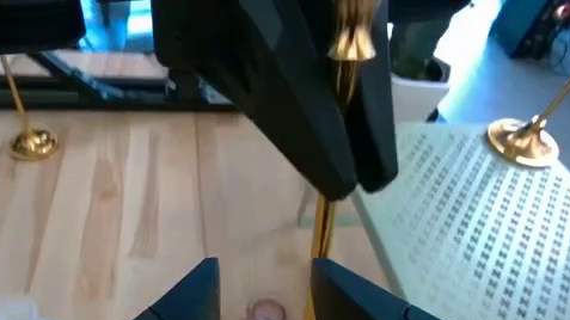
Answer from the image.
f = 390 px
In gripper-forward terms, how far away is the gold holder seen at 521,141 from the tips? (Unit: centimetres) No need to be exact. Around 29cm
Relative to my fingertips, how far to the side is the gold holder seen at 521,141? (Unit: centimetres) No need to be exact. Right: 27cm
